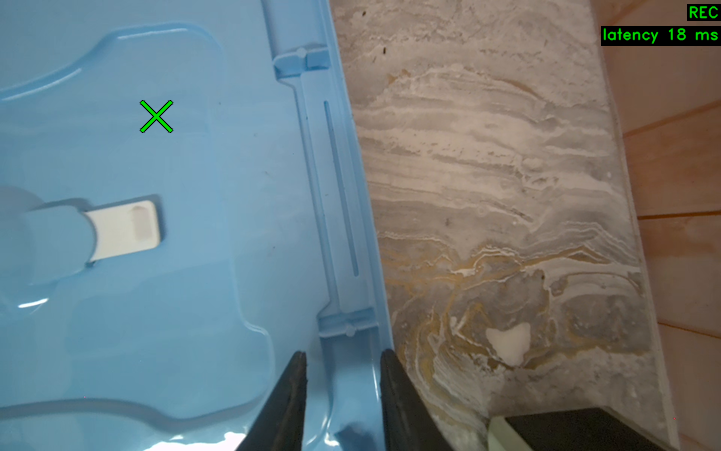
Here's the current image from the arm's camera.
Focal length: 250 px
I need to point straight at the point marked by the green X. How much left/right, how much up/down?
left by 0.078 m / up by 0.076 m

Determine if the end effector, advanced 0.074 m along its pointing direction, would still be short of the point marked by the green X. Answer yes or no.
no

